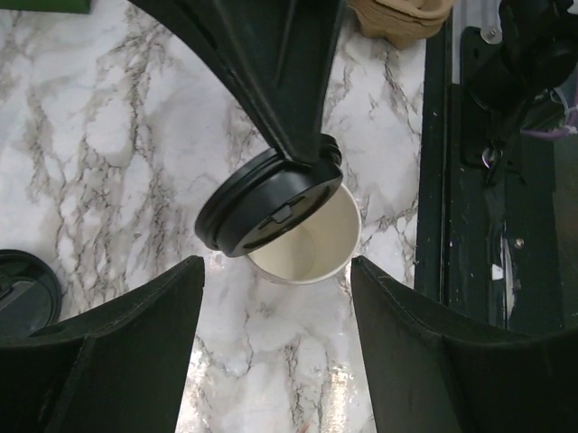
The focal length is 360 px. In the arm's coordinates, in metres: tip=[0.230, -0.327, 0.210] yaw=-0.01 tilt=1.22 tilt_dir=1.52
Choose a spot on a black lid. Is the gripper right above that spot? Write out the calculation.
Black lid: pixel (31, 297)
Spot straight below the gripper: (266, 310)
Offset right in the image ≈ -0.206 m
Offset up in the image ≈ 0.009 m
Image right, in the arm's axes = (cos(yaw), sin(yaw)) = (cos(-0.01), sin(-0.01)) = (1.000, -0.010)
Image up, in the arm's axes = (-sin(yaw), cos(yaw)) = (0.010, 1.000)
Move = offset right × image right + offset up × image up = -0.206 × (1.000, -0.010) + 0.009 × (0.010, 1.000) = (-0.206, 0.011) m
Target = tip + move = (0.230, -0.327) + (-0.206, 0.011) = (0.024, -0.316) m
Length of the move = √((-0.206)² + 0.011²) = 0.206 m
Lined up (within 0.02 m)? 0.206 ≥ 0.02, so no
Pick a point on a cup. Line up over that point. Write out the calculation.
Cup: pixel (305, 256)
Spot straight below the gripper: (266, 310)
Offset right in the image ≈ 0.038 m
Offset up in the image ≈ 0.052 m
Image right, in the arm's axes = (cos(yaw), sin(yaw)) = (cos(-0.01), sin(-0.01)) = (1.000, -0.010)
Image up, in the arm's axes = (-sin(yaw), cos(yaw)) = (0.010, 1.000)
Move = offset right × image right + offset up × image up = 0.038 × (1.000, -0.010) + 0.052 × (0.010, 1.000) = (0.039, 0.052) m
Target = tip + move = (0.230, -0.327) + (0.039, 0.052) = (0.269, -0.275) m
Length of the move = √(0.039² + 0.052²) = 0.065 m
Lined up to begin with (within 0.02 m)? 0.065 ≥ 0.02, so no
